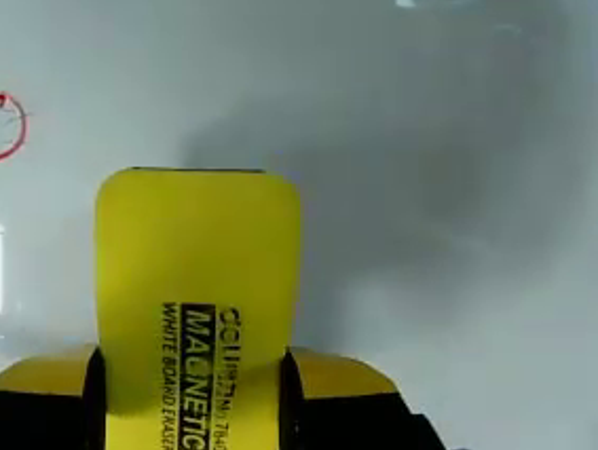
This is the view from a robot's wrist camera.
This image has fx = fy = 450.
| depth at the point at (x=453, y=273) (cm) | 19.0 |
| nearer the camera, the point at (x=495, y=292) or the point at (x=3, y=3) | point at (x=3, y=3) |
| the point at (x=453, y=345) depth from viewpoint (cm) | 19.7 |
| measured depth of the point at (x=13, y=199) (cm) | 13.9 |
| the point at (x=419, y=174) camera distance (cm) | 17.8 |
| viewer distance to the point at (x=440, y=336) (cm) | 19.4 |
| 3D dist the point at (x=495, y=292) to the point at (x=440, y=336) (cm) | 3.4 |
